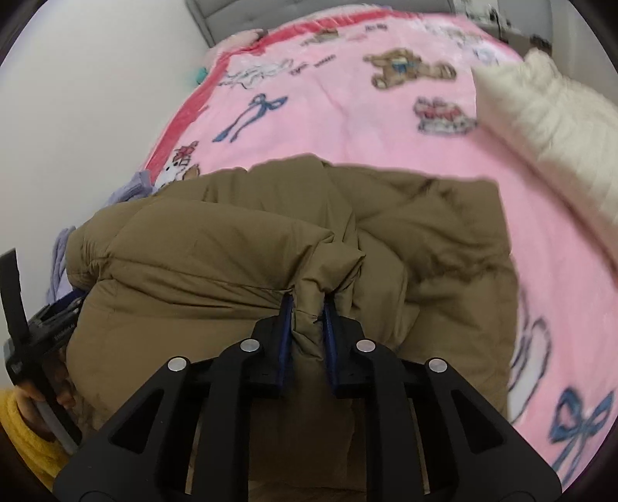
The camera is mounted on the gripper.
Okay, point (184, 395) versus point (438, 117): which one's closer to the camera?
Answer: point (184, 395)
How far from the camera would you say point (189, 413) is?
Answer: approx. 5.1 centimeters
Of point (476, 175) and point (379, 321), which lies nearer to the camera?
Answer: point (379, 321)
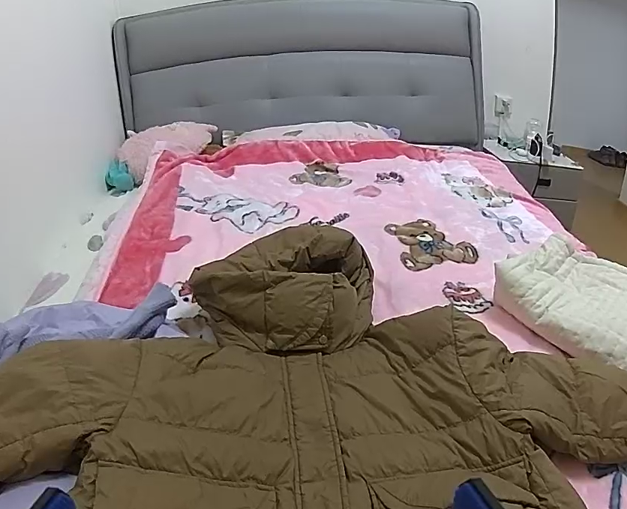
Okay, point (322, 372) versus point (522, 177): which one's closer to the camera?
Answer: point (322, 372)
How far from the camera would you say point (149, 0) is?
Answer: approx. 169.9 centimeters
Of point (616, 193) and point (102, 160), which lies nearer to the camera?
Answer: point (102, 160)
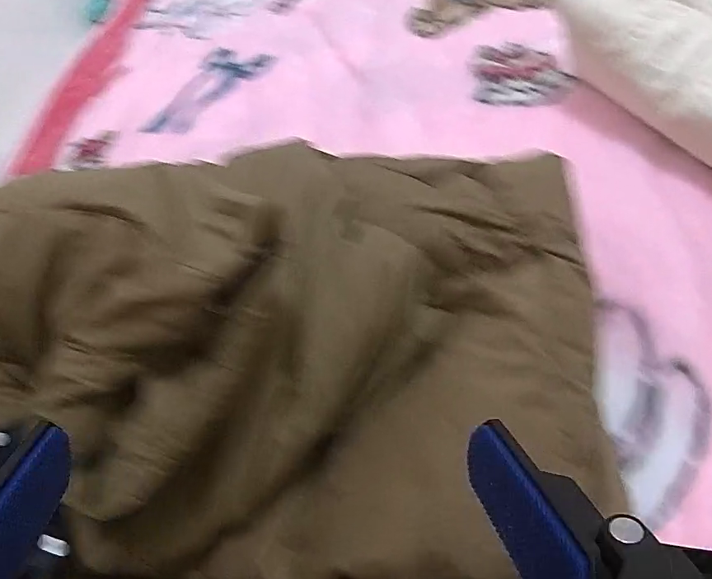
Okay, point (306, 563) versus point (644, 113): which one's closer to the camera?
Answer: point (306, 563)
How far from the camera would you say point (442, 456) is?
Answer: approx. 17.4 centimeters
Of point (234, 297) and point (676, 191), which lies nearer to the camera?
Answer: point (234, 297)
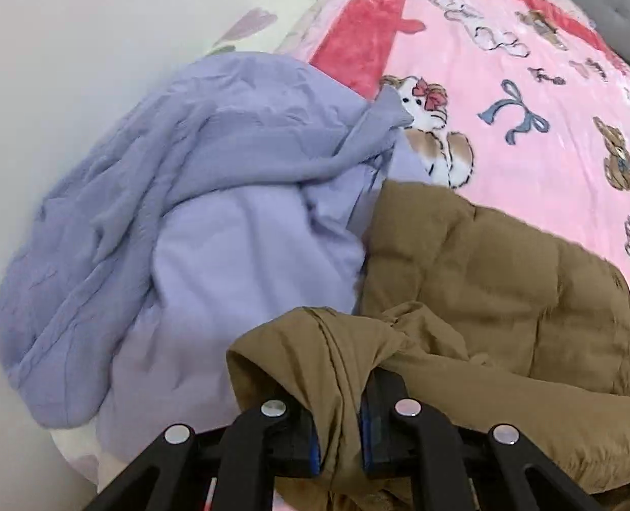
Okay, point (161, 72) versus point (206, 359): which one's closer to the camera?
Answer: point (206, 359)
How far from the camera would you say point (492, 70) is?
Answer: approx. 47.4 centimeters
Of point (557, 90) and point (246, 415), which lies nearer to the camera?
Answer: point (246, 415)
